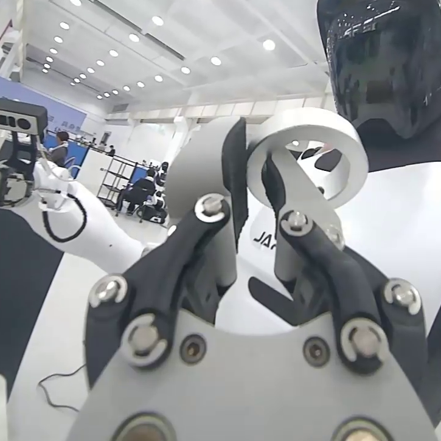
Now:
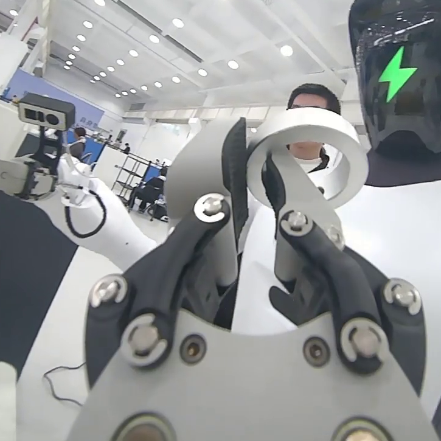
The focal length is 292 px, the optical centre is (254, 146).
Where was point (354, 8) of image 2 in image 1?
[322, 0]
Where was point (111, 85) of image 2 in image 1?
[92, 87]
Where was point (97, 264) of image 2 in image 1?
[83, 268]
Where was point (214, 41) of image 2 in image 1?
[195, 38]
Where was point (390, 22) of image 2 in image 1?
[358, 11]
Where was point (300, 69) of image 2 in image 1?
[283, 63]
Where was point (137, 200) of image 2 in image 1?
[125, 202]
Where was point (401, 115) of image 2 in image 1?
[372, 103]
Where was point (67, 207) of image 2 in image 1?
[44, 212]
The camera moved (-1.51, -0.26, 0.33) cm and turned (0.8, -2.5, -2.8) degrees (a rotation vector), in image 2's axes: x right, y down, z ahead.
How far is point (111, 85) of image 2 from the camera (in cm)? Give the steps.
In image 1: (92, 87)
Lens distortion: small
Corrected for the turn = (92, 87) rotated by (-0.8, 2.5, 2.8) degrees = (112, 85)
Parallax in x = 112 - 111 = 1 px, too small to triangulate
Depth by eye ≈ 858.4 cm
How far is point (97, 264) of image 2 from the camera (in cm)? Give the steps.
In image 1: (83, 268)
Lens distortion: too large to triangulate
Depth by eye ≈ 298.5 cm
